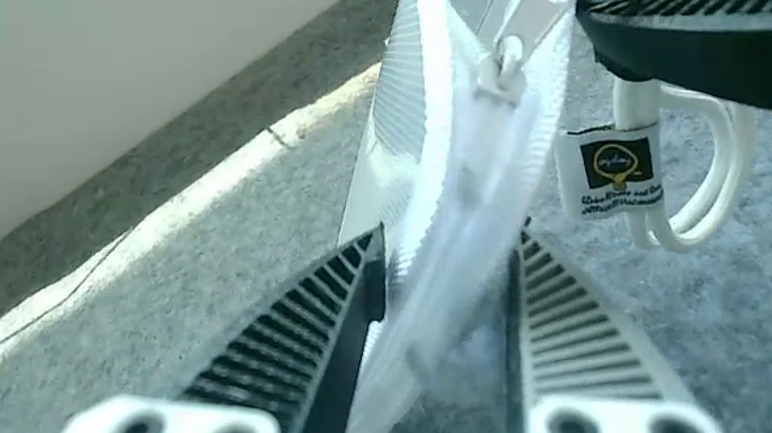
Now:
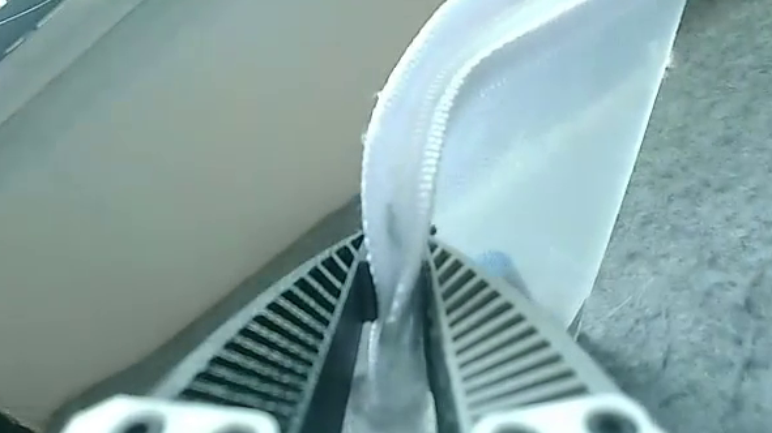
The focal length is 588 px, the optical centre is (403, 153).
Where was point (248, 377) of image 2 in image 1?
on the gripper
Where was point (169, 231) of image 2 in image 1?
out of view
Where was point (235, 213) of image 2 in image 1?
out of view
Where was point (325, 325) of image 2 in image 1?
on the gripper
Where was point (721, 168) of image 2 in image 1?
hidden
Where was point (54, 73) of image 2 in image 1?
out of view
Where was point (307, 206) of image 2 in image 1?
out of view
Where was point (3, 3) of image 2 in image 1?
out of view
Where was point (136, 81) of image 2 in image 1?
out of view
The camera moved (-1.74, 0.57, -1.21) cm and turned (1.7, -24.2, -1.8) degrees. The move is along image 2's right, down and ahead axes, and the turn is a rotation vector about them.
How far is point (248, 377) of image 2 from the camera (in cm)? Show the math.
Same point in image 1: it moves with the camera, so can't triangulate
Depth by eye ≈ 8.8 cm
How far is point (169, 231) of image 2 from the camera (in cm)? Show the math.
Same point in image 1: out of view, so can't triangulate
Depth by eye ≈ 56.5 cm
